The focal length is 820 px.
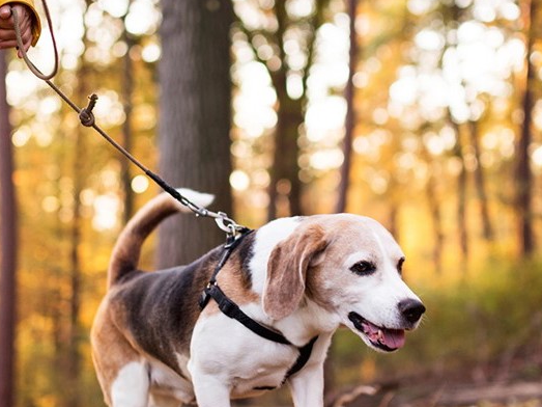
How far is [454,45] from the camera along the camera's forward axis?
24720mm

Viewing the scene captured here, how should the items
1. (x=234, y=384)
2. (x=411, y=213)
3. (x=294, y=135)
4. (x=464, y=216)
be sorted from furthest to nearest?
(x=411, y=213)
(x=464, y=216)
(x=294, y=135)
(x=234, y=384)

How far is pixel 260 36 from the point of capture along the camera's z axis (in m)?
16.2

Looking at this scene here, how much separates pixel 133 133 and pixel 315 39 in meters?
5.13

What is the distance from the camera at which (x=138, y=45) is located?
1821 cm

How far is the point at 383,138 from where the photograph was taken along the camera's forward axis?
1164 inches

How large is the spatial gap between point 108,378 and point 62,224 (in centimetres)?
1834

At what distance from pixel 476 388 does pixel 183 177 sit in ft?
14.9

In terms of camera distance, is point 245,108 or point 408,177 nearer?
point 245,108

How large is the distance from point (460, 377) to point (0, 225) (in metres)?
7.80

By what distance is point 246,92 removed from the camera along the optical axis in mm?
19253

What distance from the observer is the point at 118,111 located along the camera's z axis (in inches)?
763

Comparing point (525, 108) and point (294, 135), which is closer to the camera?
point (294, 135)

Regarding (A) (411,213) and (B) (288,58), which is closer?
(B) (288,58)

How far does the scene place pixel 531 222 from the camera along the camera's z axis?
65.3 ft

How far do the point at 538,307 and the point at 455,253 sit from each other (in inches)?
808

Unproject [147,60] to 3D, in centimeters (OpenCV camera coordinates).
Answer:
(-269, -311, 1793)

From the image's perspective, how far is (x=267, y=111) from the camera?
20188 mm

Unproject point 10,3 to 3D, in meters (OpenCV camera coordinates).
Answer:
(-0.98, -0.75, 3.07)

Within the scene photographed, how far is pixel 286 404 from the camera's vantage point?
12.8 meters

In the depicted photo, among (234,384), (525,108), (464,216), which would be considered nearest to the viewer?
(234,384)

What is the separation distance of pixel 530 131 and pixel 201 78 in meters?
12.8

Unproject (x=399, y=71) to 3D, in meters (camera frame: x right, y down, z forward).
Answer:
(4.24, -4.36, 27.48)
